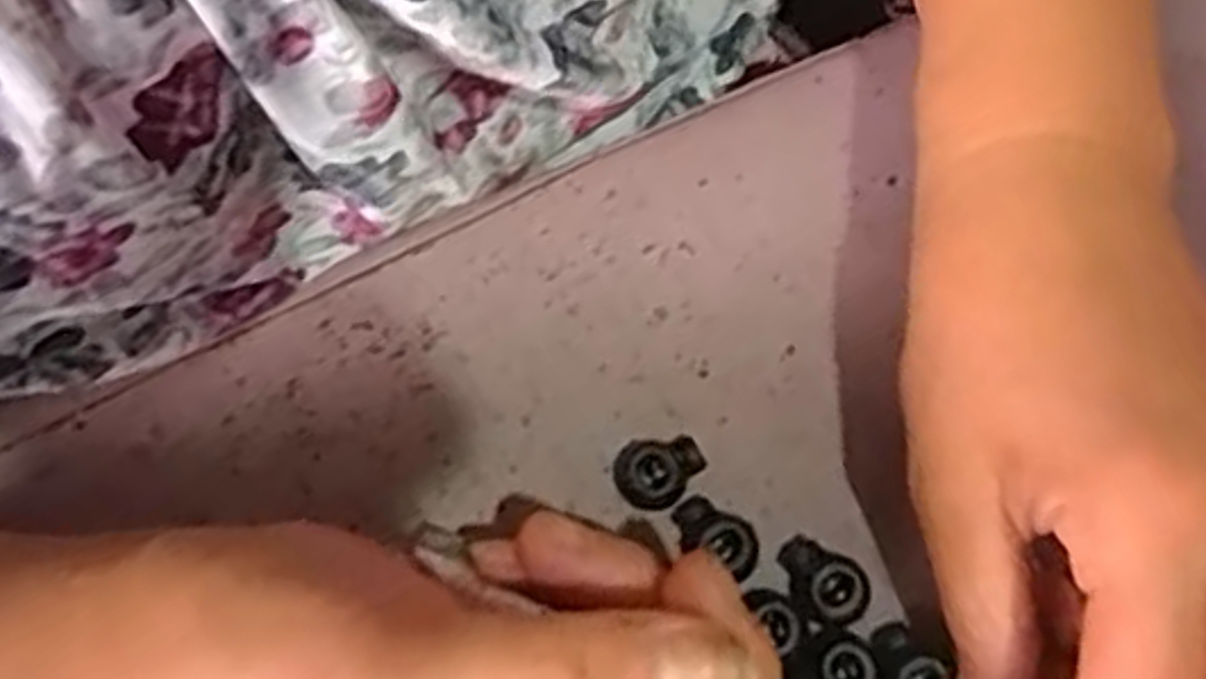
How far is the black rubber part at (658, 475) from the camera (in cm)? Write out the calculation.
Opposite edges: (611, 468), (706, 468)
True span ≈ 2.2 cm
Apparent span = 706 - 611 = 95 px
Focal length ≈ 1270 px
Distance = focal length × true span / apparent span = 1270 × 2.2 / 95 = 29.4 cm
